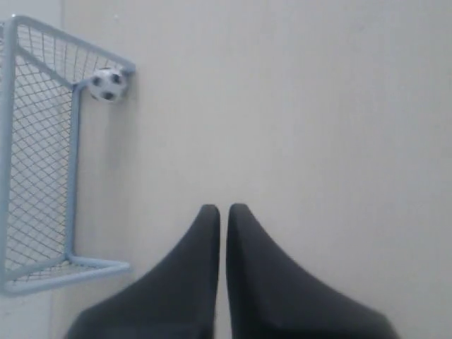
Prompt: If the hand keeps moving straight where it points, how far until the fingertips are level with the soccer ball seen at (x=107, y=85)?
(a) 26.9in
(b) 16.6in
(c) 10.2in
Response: (c) 10.2in

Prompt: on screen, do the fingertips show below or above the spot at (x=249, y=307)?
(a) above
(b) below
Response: (a) above

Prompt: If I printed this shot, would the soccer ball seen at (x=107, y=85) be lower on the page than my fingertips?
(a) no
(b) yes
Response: (a) no

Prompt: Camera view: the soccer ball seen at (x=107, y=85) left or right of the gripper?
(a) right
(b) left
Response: (b) left

